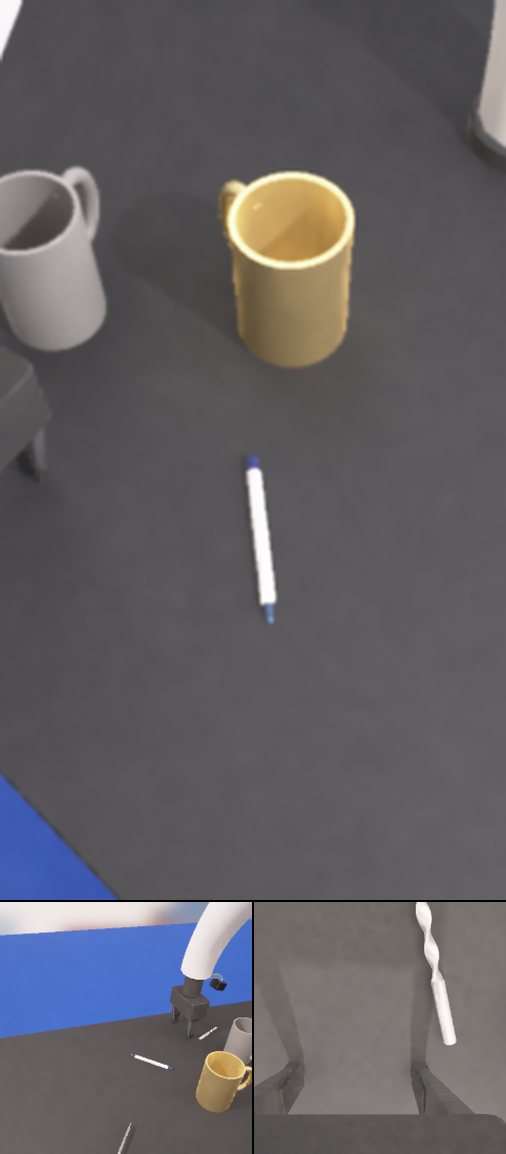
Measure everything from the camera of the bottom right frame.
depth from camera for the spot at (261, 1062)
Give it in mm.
150mm

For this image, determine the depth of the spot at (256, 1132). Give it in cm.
5.8cm

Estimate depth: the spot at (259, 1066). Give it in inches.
5.9in

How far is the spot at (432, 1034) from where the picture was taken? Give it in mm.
141mm

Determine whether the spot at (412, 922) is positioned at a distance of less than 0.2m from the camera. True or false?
true

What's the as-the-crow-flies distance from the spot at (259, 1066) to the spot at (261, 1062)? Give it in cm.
0.3cm

